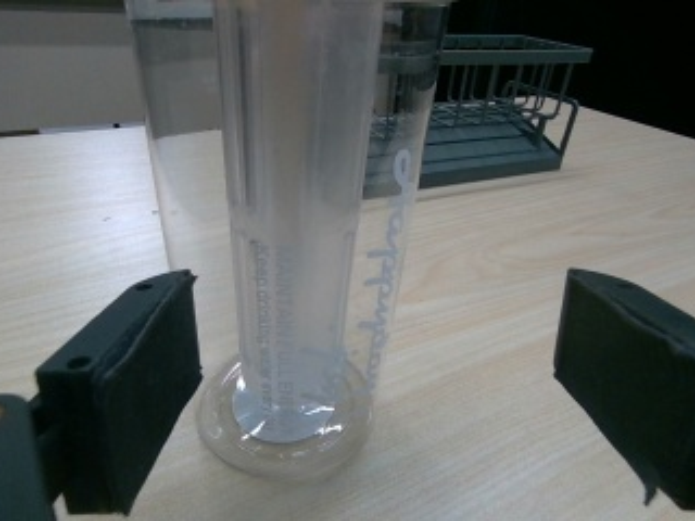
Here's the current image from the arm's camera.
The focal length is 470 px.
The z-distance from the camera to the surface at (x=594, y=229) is 36 cm.
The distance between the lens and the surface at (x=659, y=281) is 30 cm.
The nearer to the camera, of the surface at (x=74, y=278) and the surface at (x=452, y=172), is the surface at (x=74, y=278).
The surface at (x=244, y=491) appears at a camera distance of 16 cm.
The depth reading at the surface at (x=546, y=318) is 26 cm.
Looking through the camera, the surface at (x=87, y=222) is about 31 cm away.
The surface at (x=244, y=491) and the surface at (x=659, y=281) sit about 28 cm from each other.
